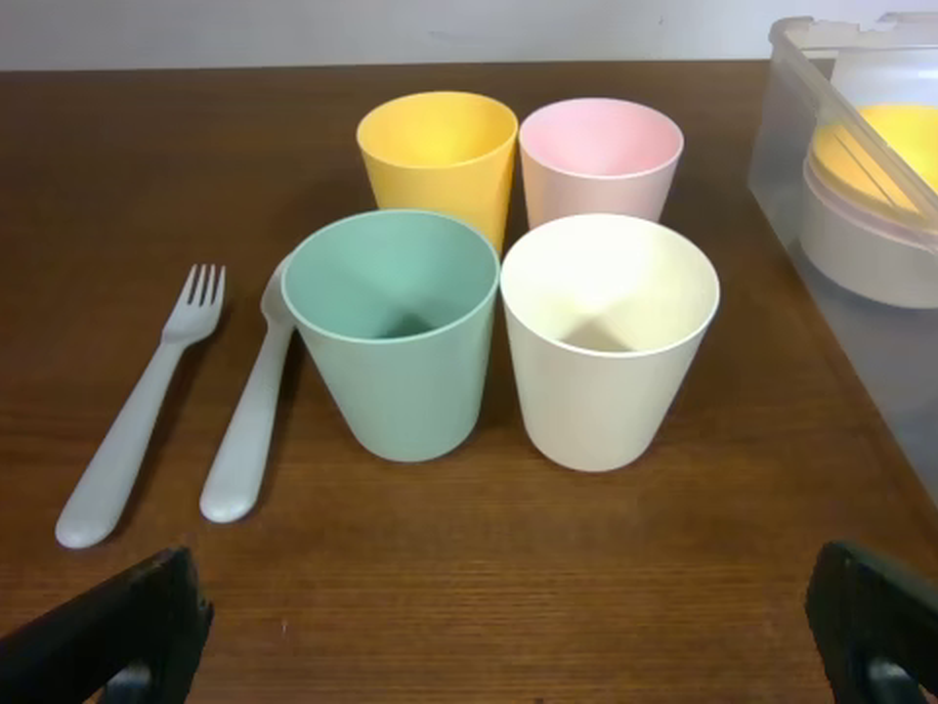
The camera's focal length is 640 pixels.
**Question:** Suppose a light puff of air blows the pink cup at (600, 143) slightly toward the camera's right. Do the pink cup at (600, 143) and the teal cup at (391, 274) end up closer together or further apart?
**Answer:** further apart

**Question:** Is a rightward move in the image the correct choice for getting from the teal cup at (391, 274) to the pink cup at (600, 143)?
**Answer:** yes

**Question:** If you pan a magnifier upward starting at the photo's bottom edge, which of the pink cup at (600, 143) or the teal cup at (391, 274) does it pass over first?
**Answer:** the teal cup

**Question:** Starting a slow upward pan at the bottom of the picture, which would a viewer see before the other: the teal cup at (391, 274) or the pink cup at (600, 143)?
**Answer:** the teal cup

